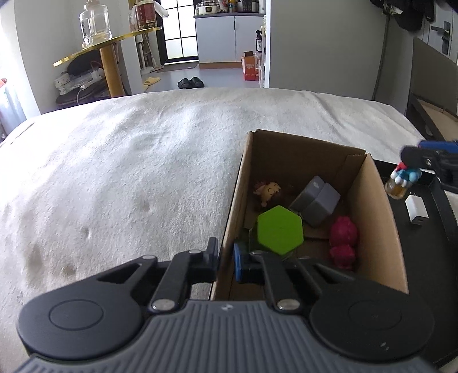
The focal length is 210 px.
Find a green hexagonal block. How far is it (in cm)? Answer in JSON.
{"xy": [280, 232], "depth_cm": 18.9}
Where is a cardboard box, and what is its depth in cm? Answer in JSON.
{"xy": [282, 158], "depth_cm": 24.4}
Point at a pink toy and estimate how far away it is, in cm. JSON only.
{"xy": [344, 232], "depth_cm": 19.9}
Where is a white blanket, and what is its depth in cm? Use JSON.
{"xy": [102, 184], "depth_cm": 32.8}
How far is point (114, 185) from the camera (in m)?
0.322
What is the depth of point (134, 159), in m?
0.376
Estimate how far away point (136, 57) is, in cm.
144.3
